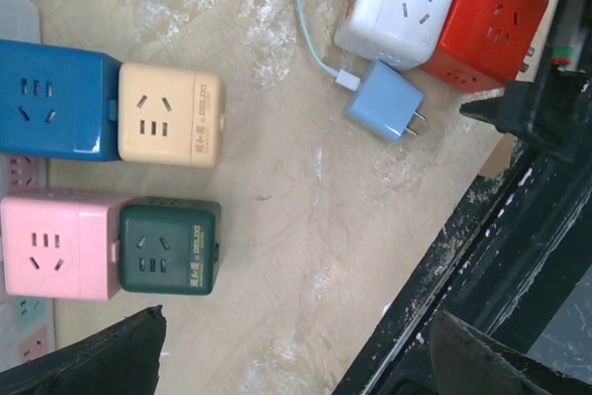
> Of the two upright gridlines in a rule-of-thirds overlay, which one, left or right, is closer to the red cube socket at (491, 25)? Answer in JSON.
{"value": "right"}
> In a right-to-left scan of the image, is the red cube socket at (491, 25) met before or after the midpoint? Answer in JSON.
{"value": "before"}
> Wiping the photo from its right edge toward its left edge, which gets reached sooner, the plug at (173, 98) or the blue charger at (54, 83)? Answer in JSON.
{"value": "the plug"}
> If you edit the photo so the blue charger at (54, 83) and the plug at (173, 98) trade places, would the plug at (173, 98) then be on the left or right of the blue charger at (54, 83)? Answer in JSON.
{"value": "left"}
